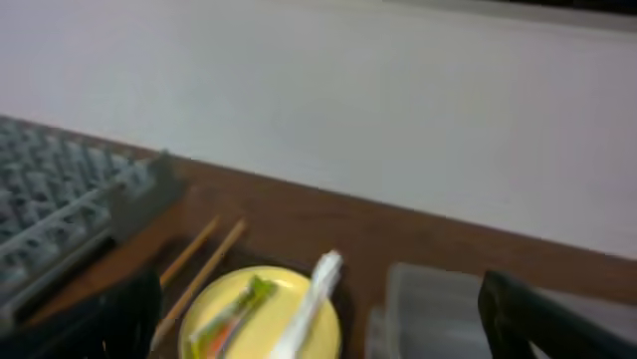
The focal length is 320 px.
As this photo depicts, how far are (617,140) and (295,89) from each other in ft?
1.69

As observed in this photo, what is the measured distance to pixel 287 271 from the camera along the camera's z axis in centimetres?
45.9

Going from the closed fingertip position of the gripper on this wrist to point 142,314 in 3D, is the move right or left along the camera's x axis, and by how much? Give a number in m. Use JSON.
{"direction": "left", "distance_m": 0.046}

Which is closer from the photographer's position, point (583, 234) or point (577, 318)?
point (577, 318)

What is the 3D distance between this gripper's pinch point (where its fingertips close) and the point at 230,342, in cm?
34.3

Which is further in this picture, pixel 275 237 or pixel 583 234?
pixel 583 234

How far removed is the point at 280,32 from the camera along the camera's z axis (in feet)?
1.78

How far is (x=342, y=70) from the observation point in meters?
0.55

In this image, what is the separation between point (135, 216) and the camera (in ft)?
1.70

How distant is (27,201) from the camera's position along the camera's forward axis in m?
0.53

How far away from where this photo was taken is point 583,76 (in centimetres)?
45.8

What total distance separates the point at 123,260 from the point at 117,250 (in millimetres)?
24

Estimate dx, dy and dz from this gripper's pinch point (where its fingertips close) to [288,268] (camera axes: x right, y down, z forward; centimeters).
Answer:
(-4.0, 10.0, 38.5)

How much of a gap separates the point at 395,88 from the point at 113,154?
0.54 metres

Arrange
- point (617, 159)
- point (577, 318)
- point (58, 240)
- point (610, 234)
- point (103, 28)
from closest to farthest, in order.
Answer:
point (577, 318)
point (58, 240)
point (617, 159)
point (610, 234)
point (103, 28)

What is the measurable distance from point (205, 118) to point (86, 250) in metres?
0.33

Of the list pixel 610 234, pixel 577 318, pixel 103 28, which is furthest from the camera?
pixel 103 28

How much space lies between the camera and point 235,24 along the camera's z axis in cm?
55.4

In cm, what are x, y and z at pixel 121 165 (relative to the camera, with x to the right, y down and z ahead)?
(-37.2, -2.5, 61.8)

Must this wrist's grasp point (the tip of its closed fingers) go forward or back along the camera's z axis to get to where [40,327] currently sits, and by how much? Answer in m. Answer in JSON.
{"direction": "back", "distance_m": 0.034}

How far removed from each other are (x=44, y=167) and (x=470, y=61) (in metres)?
0.76

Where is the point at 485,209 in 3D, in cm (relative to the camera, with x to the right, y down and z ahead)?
(32.0, 6.0, 60.5)

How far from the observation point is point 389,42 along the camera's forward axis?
505mm

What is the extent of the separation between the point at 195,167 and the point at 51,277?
329mm

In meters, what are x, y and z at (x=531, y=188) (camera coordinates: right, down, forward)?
(0.380, 0.019, 0.562)

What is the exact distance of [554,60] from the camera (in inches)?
18.02

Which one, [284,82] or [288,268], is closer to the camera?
[288,268]
